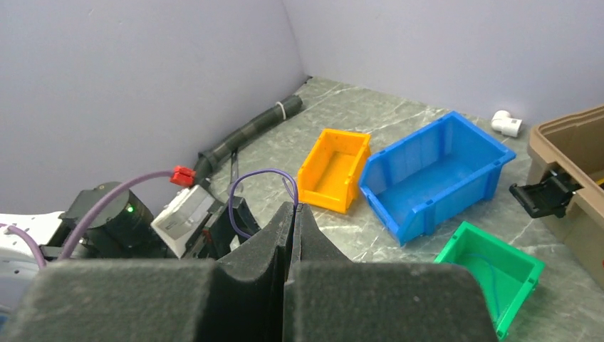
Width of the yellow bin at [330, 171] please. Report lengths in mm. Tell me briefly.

The yellow bin at [330, 171] is roughly 127 mm across.

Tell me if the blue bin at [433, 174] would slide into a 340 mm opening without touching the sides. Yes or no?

yes

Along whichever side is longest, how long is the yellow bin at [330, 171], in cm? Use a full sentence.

The estimated length of the yellow bin at [330, 171] is 18.5 cm.

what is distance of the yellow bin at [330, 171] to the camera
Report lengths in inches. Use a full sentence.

The z-distance from the camera to the yellow bin at [330, 171] is 29.8 in.

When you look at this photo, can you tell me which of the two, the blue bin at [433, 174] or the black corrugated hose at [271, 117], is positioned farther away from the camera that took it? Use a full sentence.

Ranking the blue bin at [433, 174] and the black corrugated hose at [271, 117] by depth, the farther comes out as the black corrugated hose.

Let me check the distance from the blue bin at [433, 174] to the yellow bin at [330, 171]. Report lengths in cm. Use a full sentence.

In the real scene, the blue bin at [433, 174] and the yellow bin at [330, 171] are separated by 23.5 cm, point to point.

